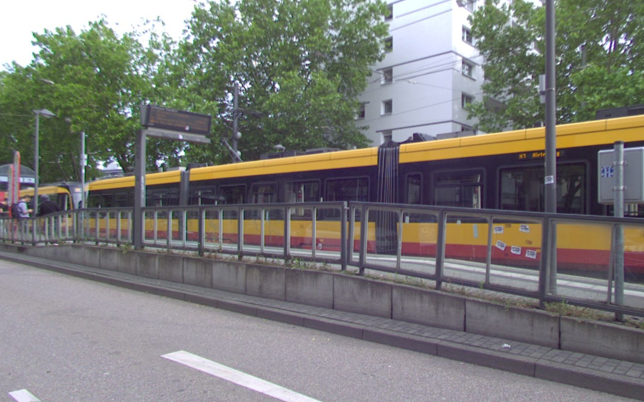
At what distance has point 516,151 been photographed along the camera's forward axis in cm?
1067

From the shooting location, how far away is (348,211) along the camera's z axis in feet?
21.6

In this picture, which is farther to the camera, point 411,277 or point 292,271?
point 292,271

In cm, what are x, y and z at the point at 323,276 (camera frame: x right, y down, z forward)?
(3, 100, 659)

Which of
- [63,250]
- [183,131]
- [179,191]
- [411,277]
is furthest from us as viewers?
[179,191]

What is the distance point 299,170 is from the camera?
15.9m

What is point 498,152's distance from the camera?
1098 centimetres

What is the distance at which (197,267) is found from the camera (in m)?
8.92

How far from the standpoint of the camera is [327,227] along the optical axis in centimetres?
1485

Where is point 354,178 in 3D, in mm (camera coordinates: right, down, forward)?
(976, -640, 14119)

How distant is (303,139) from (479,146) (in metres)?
30.4

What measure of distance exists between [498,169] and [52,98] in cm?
4150

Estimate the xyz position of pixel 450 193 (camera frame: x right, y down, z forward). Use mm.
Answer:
(3953, -233, 14511)

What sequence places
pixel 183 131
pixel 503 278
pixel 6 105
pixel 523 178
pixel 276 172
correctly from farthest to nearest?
1. pixel 6 105
2. pixel 276 172
3. pixel 523 178
4. pixel 183 131
5. pixel 503 278

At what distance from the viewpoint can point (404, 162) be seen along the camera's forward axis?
12892mm

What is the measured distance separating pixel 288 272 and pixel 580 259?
20.9 feet

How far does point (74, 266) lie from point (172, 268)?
492 centimetres

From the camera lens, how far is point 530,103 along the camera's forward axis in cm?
3154

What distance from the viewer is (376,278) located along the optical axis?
6089 millimetres

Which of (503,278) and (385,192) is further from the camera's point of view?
(385,192)

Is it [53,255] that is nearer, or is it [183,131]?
[183,131]

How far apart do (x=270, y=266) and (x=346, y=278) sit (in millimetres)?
1615

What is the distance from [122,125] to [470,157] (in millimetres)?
36945
